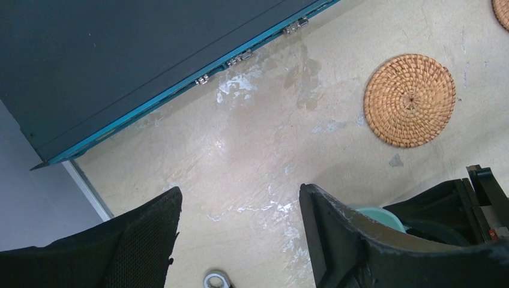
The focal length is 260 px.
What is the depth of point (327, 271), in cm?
9.9
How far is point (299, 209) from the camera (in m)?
0.320
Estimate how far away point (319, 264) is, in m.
0.110
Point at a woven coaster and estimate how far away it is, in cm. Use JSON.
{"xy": [410, 91], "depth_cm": 29.5}
